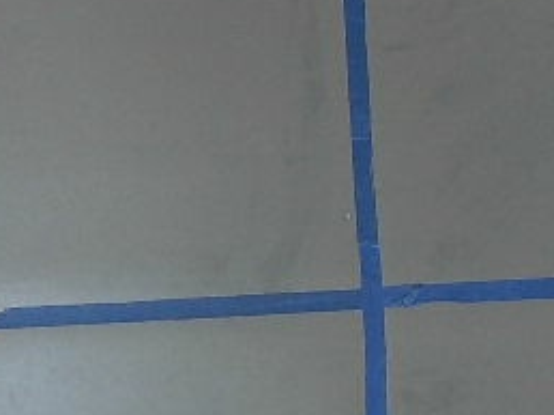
the point at (48, 379) depth from viewpoint ... 20 in
the point at (295, 168) ↔ the point at (245, 89) distance ... 2 in
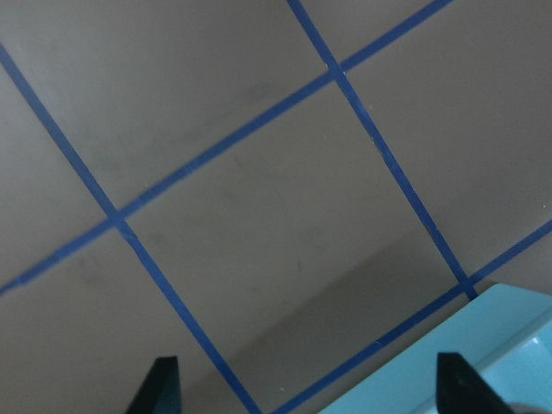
the point at (372, 396) depth from viewpoint ... 14 in
the point at (121, 332) ↔ the point at (407, 313) distance ... 11 in
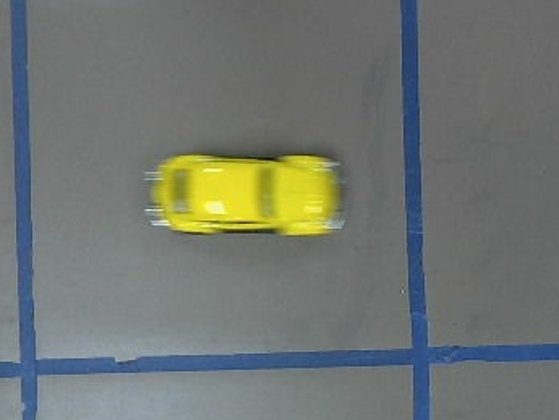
the point at (412, 250) depth from viewpoint ... 18 in
the point at (412, 250) ↔ the point at (397, 44) distance ... 5 in
